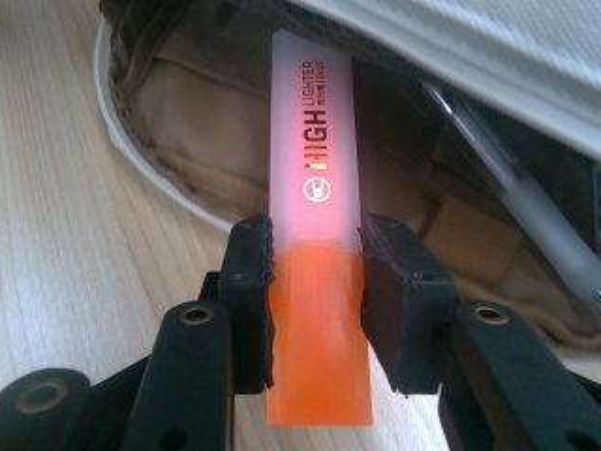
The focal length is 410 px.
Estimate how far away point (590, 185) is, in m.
0.140
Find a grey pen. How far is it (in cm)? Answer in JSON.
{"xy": [585, 275], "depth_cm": 12.7}
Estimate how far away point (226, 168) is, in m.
0.148
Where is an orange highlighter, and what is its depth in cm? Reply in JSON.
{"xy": [318, 395], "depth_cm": 7.5}
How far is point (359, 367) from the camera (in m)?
0.078
